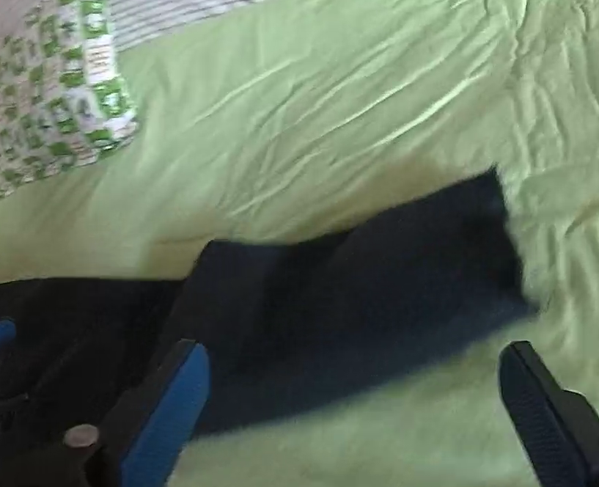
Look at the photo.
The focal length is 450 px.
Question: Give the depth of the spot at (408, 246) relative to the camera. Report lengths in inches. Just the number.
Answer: 7.8

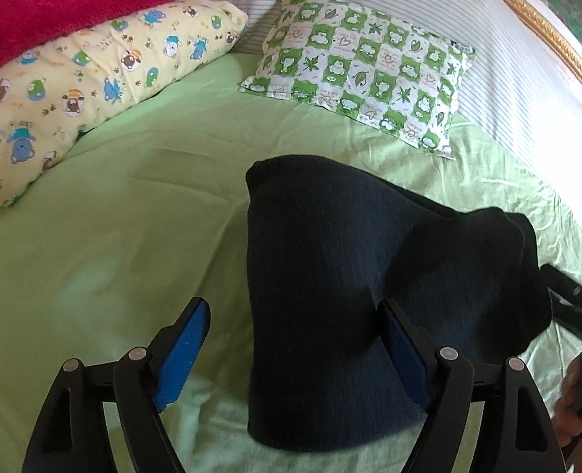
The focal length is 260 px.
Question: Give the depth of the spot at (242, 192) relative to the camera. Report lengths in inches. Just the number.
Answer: 9.2

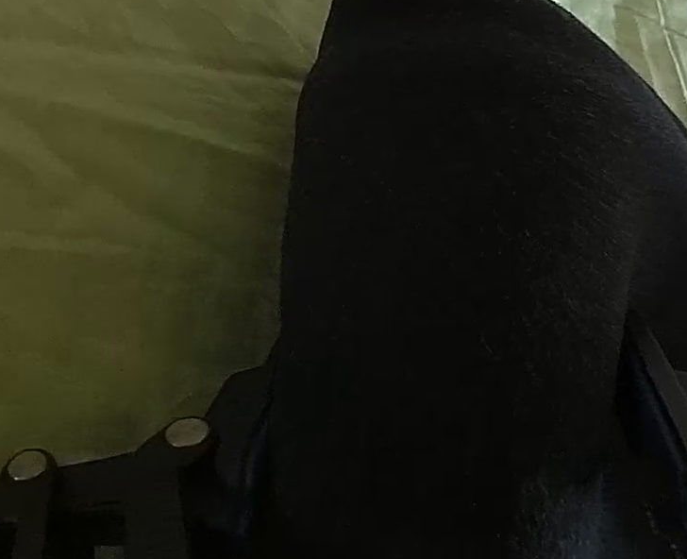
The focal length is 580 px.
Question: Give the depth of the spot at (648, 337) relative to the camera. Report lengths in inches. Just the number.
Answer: 3.9

